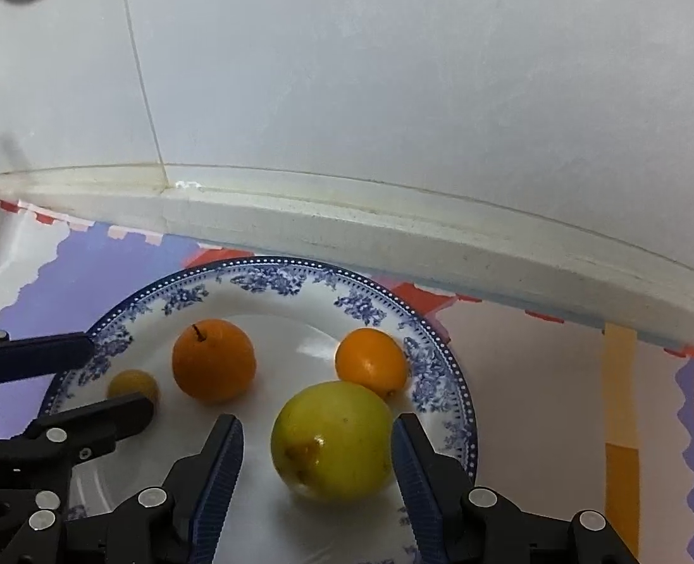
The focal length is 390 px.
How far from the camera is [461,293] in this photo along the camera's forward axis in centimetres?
22.7

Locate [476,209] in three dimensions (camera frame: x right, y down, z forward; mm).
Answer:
(73, -42, 209)

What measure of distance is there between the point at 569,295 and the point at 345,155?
154 millimetres

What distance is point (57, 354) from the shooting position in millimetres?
139

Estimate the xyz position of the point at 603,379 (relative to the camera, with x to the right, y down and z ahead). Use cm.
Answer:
(15.0, 5.2, 18.5)

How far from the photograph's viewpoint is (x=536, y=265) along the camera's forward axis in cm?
20.2

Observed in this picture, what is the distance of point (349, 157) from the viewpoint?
0.215 m

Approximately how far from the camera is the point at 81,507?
0.124 metres

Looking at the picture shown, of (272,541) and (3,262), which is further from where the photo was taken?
(3,262)

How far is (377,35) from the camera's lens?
163mm

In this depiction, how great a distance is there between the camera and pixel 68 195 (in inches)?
11.24

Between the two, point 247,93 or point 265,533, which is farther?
point 247,93

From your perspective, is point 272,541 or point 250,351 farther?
point 250,351

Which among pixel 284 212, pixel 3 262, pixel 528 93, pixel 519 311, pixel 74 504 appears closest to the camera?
pixel 74 504

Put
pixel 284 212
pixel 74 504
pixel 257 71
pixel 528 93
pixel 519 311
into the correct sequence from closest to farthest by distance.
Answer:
pixel 74 504, pixel 528 93, pixel 257 71, pixel 519 311, pixel 284 212

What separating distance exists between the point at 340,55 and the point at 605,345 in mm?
220

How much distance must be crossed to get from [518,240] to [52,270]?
352 mm

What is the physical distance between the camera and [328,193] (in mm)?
233

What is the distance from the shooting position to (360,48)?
0.558ft

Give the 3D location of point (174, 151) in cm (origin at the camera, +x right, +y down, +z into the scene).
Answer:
(-11.9, -9.5, 24.5)

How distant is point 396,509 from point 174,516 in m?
0.100

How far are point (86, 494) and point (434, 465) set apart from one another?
0.158m

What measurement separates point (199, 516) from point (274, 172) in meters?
0.207
